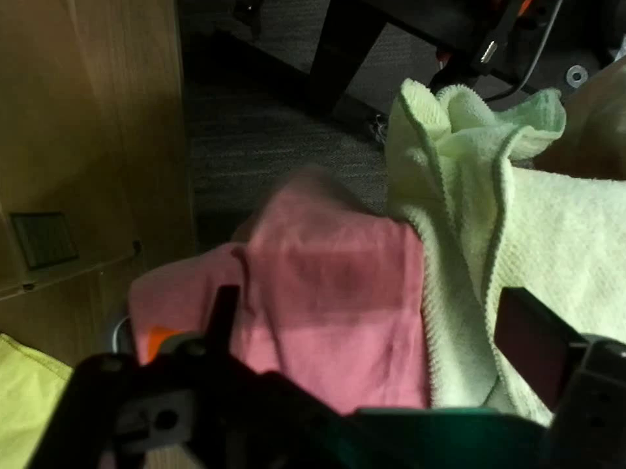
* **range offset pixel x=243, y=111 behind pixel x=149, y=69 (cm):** 73
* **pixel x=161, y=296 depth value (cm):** 20
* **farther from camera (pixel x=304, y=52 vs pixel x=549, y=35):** pixel x=304, y=52
